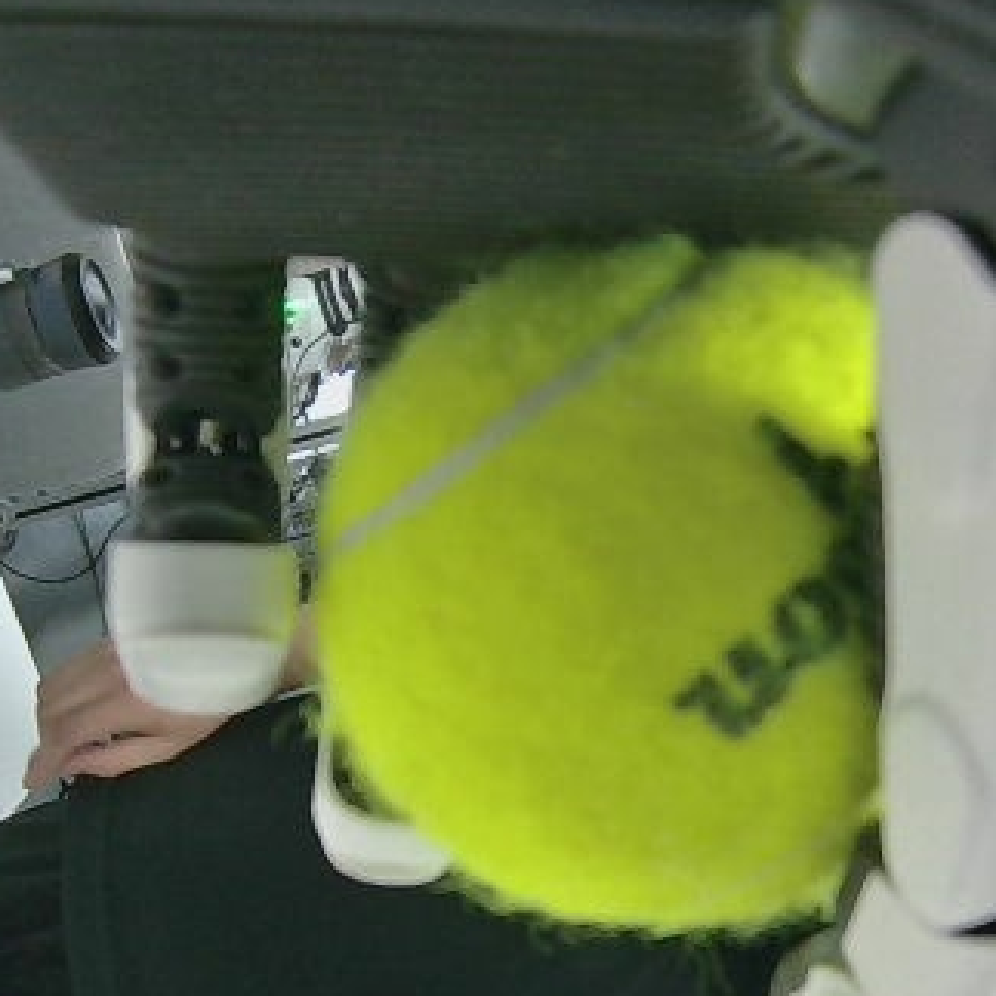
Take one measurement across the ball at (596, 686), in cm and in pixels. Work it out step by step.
Real size ≈ 5.5 cm
Endpoints: (596, 251), (596, 926)
Apparent size = 926 - 251 = 675 px
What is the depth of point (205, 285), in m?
0.14
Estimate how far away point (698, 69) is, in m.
0.08
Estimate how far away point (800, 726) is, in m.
0.10
